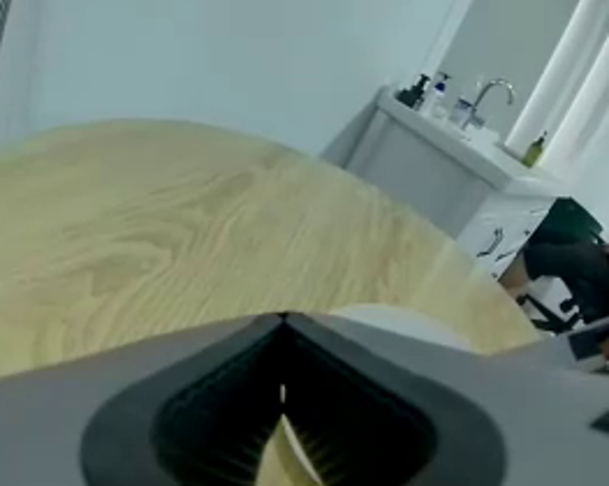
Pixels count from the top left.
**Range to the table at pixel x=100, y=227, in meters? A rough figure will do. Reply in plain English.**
From the lens, the table at pixel x=100, y=227 is about 0.25 meters away.

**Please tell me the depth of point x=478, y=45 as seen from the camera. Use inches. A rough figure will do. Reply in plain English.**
The depth of point x=478, y=45 is 51 inches.

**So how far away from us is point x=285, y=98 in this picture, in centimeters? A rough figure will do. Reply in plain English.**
The distance between the lens and point x=285, y=98 is 89 centimeters.

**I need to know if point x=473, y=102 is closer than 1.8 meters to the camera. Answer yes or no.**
Yes.

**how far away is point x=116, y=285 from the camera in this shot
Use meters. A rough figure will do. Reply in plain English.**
Point x=116, y=285 sits 0.22 meters from the camera.

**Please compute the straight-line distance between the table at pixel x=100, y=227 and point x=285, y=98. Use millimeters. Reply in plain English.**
Taking depth into account, the table at pixel x=100, y=227 and point x=285, y=98 are 753 millimeters apart.

